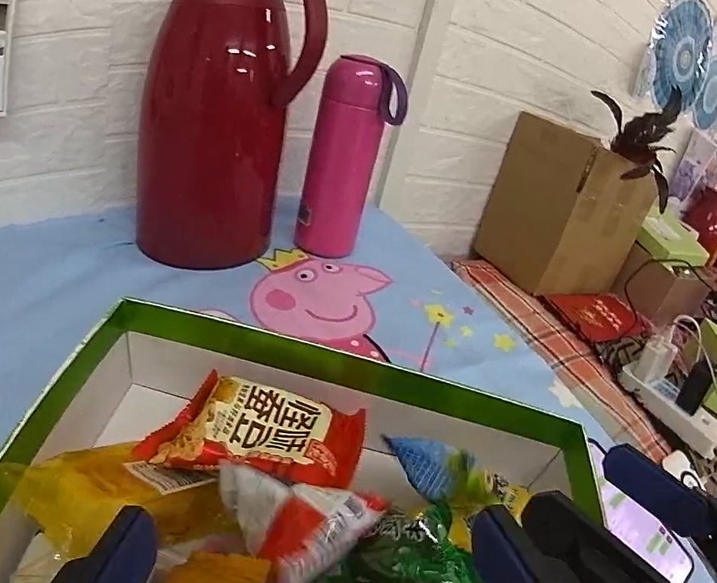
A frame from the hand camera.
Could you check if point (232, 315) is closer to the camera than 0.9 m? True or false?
True.

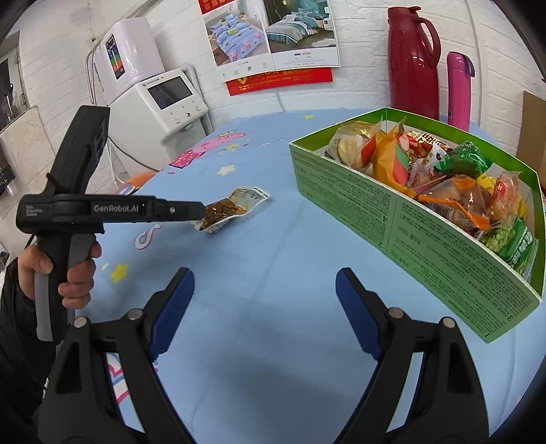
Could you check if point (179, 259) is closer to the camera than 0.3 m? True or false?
True.

